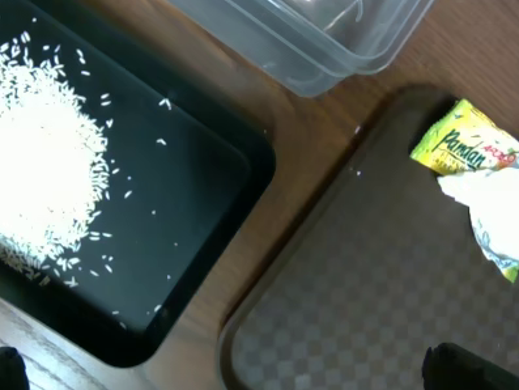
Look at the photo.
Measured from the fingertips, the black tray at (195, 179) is 23.9 centimeters away.
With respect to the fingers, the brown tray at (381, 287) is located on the right.
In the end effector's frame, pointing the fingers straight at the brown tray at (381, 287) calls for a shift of 12.7 centimeters right and 12.7 centimeters down.
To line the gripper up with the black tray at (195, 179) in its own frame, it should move 2.1 centimeters left and 4.5 centimeters down.
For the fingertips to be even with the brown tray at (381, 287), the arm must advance 21.0 centimeters.
